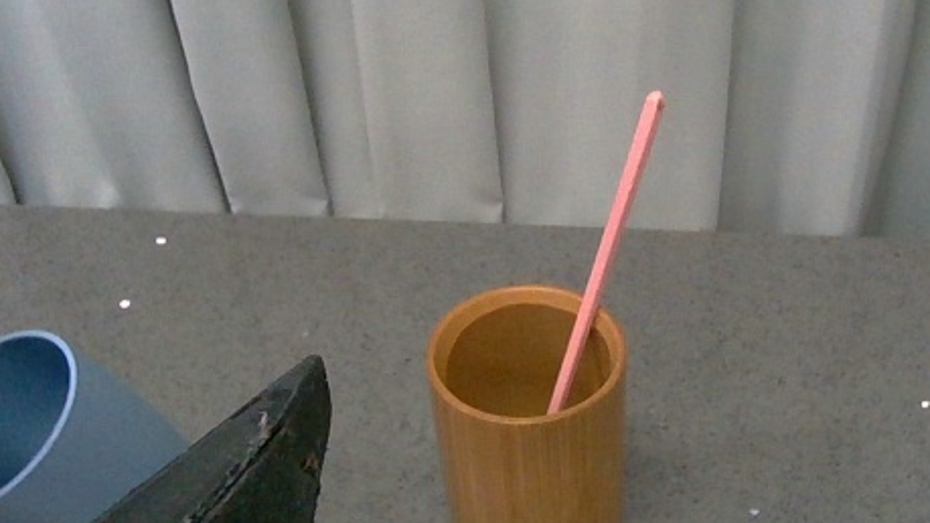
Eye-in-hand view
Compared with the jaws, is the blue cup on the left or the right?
Left
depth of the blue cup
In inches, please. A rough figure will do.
About 12 inches
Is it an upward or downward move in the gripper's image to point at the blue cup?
Down
